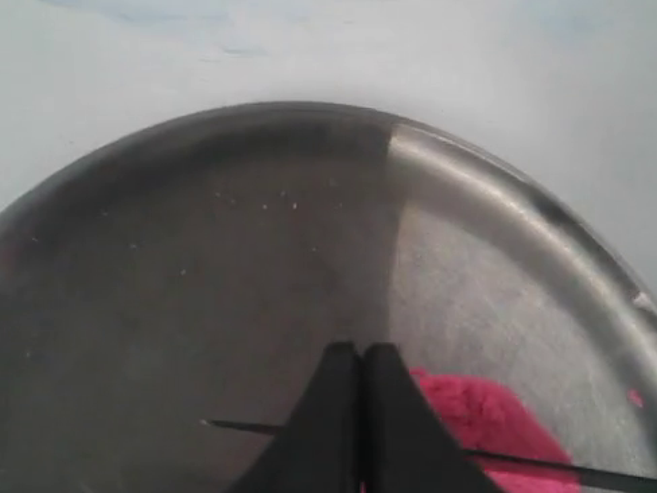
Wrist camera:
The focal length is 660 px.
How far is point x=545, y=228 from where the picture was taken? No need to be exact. 10 inches
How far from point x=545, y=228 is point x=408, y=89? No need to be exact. 3 inches
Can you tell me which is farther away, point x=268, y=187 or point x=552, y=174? Point x=552, y=174
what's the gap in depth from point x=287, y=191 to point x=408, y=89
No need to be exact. 2 inches
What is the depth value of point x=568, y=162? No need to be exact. 11 inches
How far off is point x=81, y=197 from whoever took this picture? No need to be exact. 7 inches
